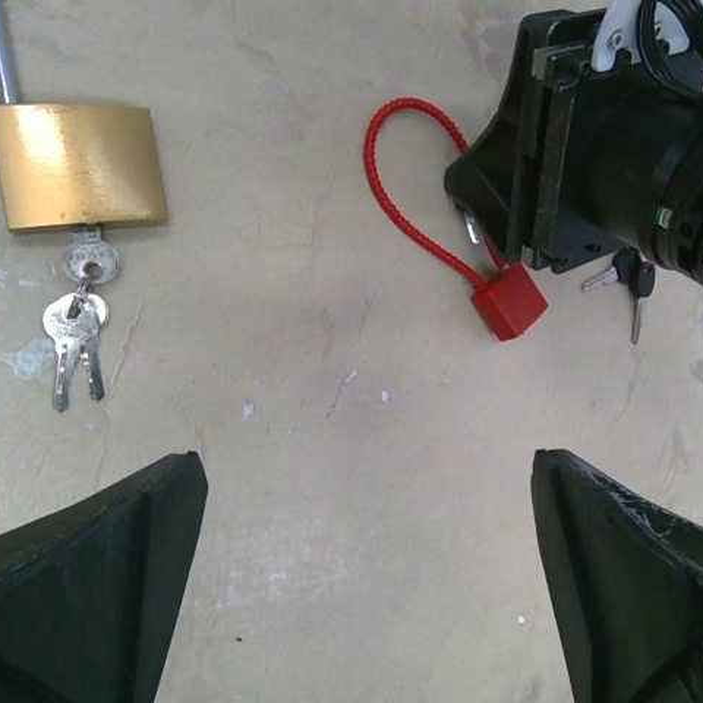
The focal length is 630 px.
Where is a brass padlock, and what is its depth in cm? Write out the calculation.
Pixel: (72, 150)
Edge pixels: (72, 104), (80, 223)
Apparent size = √((80 − 72)² + (223 − 104)²) = 119 px
Real size ≈ 4.4 cm
Depth = focal length × real size ÷ apparent size = 630 × 4.4 ÷ 119 = 23.3 cm
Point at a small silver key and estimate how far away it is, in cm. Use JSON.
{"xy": [72, 333], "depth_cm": 24.6}
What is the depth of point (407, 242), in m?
0.327
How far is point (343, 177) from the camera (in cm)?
30.7
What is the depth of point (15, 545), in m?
0.087
